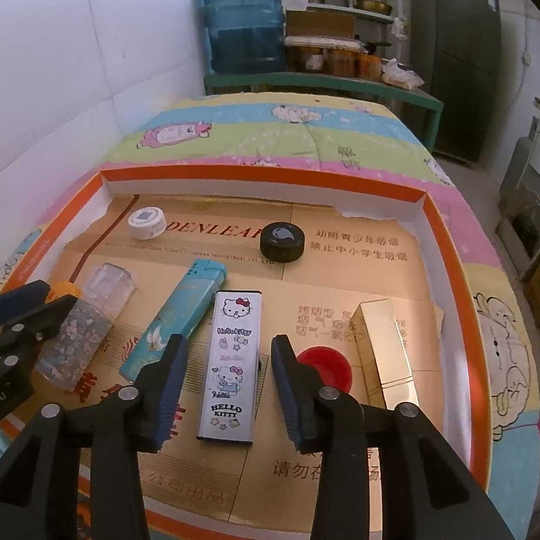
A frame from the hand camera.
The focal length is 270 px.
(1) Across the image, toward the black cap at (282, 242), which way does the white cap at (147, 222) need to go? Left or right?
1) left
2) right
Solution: 2
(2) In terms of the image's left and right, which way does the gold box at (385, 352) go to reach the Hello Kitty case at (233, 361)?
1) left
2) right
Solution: 1
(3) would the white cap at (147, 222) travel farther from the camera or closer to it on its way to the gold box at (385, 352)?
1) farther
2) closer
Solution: 2
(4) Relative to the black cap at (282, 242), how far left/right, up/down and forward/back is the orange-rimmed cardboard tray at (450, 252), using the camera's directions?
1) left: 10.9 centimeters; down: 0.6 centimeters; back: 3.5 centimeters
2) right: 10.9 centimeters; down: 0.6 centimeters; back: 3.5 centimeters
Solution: 2
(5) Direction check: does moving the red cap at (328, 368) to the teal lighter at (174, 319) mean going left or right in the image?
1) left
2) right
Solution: 1
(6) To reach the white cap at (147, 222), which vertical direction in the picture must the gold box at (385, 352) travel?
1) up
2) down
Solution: 1
